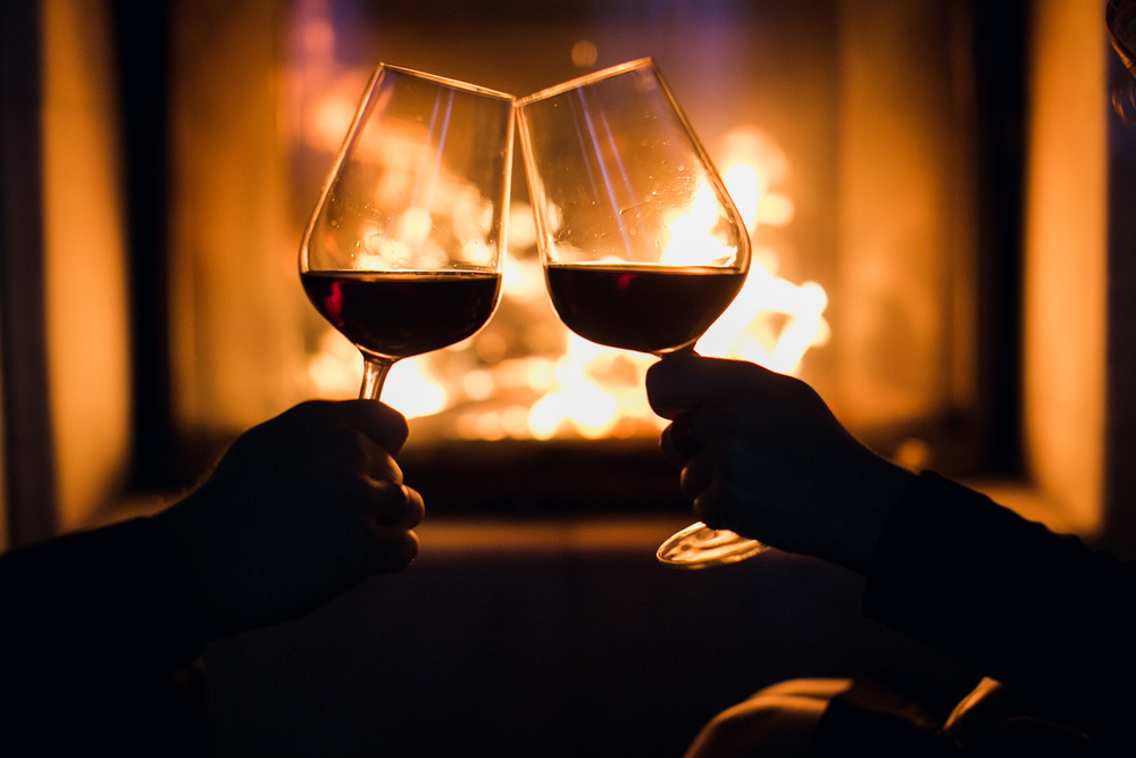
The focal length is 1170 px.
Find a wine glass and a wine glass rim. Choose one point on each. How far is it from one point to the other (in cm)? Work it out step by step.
Wine glass: pixel (633, 232), depth ≈ 50.9 cm
Wine glass rim: pixel (590, 80), depth ≈ 51.7 cm
Offset across the image ≈ 7.1 cm
Depth offset = 51.7 - 50.9 = 0.8 cm
Straight-line distance = sqrt(offset across the image^2 + depth offset^2) = sqrt(7.1^2 + 0.8^2) = 7.1 cm
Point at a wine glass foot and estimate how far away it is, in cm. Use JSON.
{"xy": [707, 548], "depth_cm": 54.0}
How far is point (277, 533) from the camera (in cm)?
45.2
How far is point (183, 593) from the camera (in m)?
0.435
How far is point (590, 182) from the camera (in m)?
0.513
